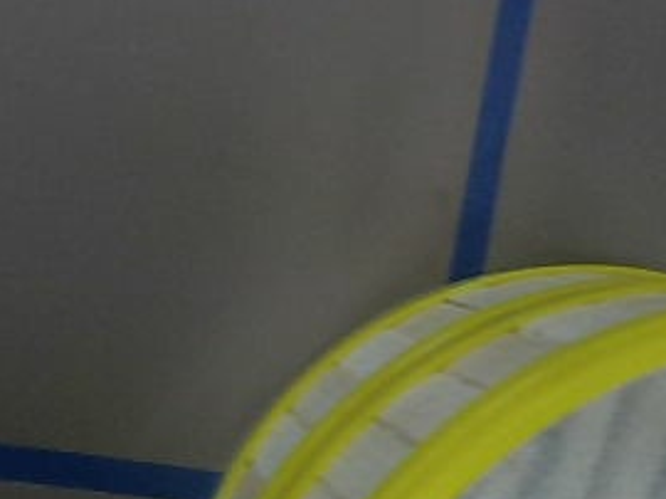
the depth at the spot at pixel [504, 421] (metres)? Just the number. 0.202
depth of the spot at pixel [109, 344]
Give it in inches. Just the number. 12.2
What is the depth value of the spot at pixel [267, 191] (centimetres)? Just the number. 31.7
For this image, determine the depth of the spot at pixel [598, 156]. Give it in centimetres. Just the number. 33.5
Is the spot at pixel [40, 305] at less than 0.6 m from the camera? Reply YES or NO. YES
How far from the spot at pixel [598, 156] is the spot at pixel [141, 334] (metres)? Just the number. 0.140
